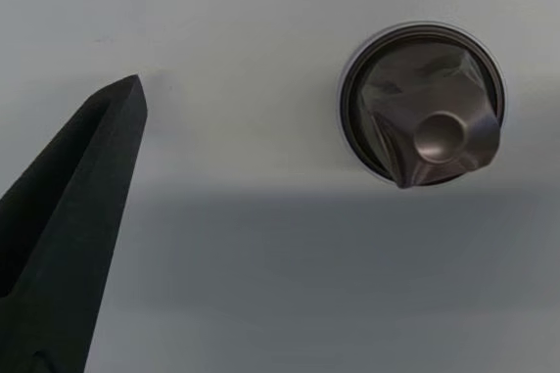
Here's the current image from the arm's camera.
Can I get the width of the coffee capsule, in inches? Around 1.4 in
